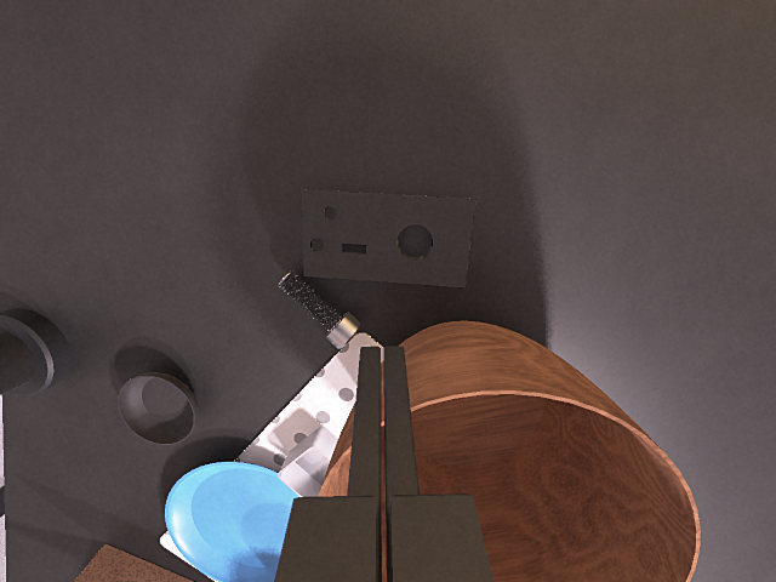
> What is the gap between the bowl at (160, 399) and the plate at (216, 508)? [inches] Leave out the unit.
1.4
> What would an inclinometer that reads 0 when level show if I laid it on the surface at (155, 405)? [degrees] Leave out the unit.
0
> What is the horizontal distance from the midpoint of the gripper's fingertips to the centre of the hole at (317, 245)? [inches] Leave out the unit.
3.0
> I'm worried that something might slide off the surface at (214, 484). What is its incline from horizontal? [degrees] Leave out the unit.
0
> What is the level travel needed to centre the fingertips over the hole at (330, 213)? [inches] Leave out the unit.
3.0
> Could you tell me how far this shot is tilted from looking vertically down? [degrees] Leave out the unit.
17
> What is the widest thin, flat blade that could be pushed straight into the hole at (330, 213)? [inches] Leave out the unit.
0.4
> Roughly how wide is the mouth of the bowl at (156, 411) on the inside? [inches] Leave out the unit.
3.1
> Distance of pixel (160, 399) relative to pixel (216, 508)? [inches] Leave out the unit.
5.8
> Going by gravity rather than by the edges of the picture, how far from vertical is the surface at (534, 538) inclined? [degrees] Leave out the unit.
7
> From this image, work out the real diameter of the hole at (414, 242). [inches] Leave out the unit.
1.2
